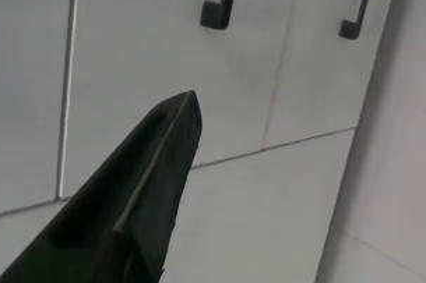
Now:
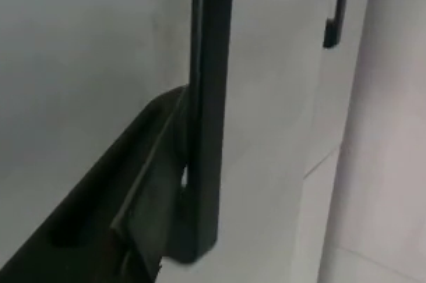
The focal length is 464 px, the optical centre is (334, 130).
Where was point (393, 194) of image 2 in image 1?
[395, 190]
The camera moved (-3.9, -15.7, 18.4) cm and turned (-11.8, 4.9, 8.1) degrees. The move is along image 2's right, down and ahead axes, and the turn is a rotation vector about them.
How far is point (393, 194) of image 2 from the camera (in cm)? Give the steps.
Same point in image 1: (395, 190)
Lens distortion: small
With the camera's turn undone = (395, 190) rotated by (11.8, -4.9, -8.1) degrees = (356, 88)
Disparity in y = 88 - 194 = -106 px
Pixels from centre = 88 - 130 = -42 px
Depth = (focal length * move down - pixels from centre * move ahead) / disparity = (464 * (-15.7) - (-42) * 18.4) / (-106) = (-7284.8 - (-772.8)) / (-106) = -6512 / (-106) = 61.4 cm
